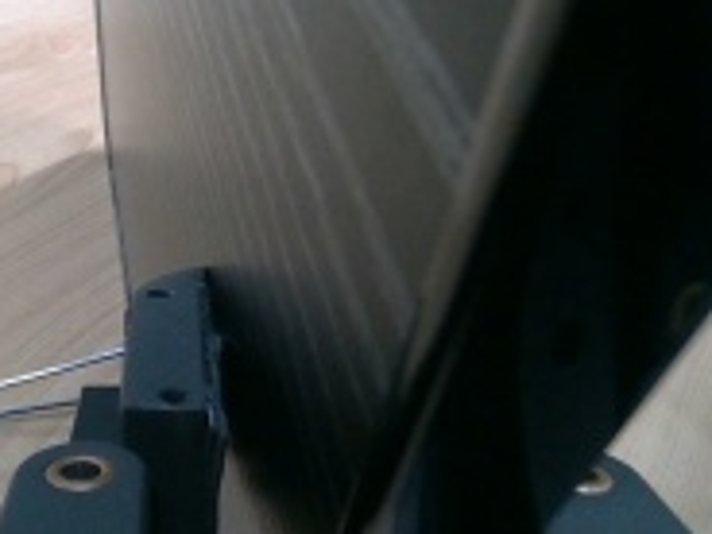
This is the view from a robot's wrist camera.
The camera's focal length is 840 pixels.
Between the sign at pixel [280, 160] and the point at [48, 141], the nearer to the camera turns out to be the sign at pixel [280, 160].
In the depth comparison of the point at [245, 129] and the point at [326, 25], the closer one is the point at [326, 25].
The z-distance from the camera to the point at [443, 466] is 2.3 inches.
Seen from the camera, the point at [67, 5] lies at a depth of 17.9 inches.
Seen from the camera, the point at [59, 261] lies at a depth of 12.6 inches.
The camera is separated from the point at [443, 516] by 2.5 inches.
